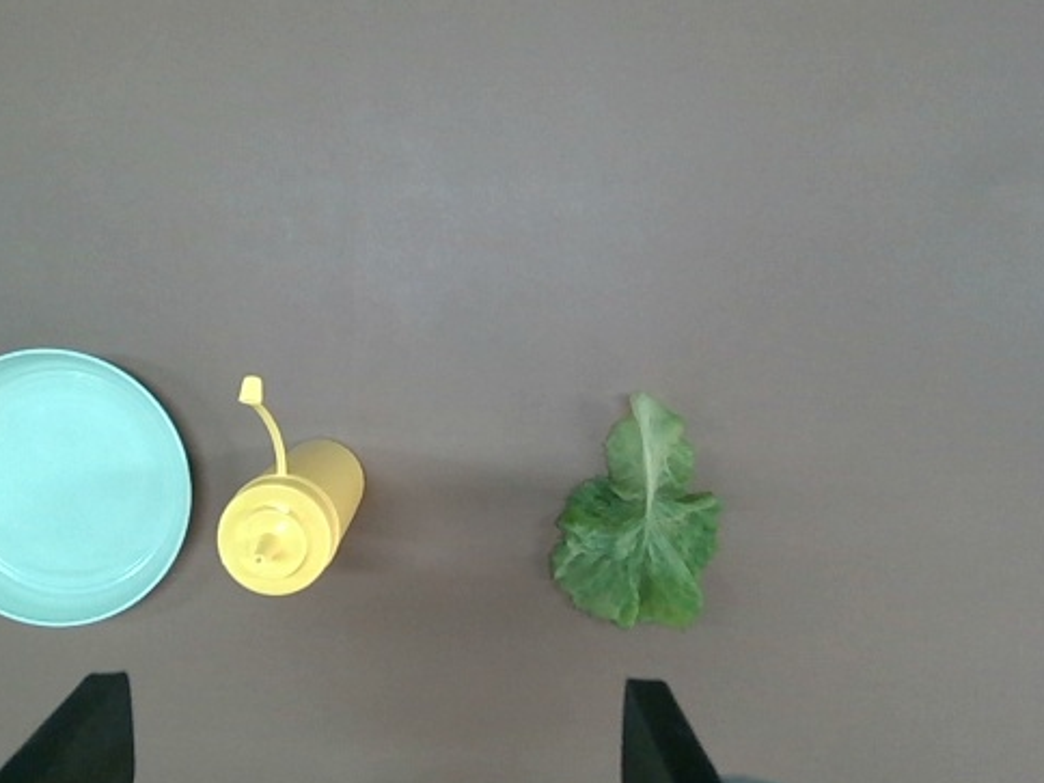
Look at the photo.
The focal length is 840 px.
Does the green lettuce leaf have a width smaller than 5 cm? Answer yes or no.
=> No
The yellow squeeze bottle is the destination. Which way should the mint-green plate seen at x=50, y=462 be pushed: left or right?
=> Right
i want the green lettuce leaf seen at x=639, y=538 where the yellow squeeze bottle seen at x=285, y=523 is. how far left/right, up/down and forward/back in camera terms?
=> Left: 22.1 cm; up: 3.5 cm; back: 16.0 cm
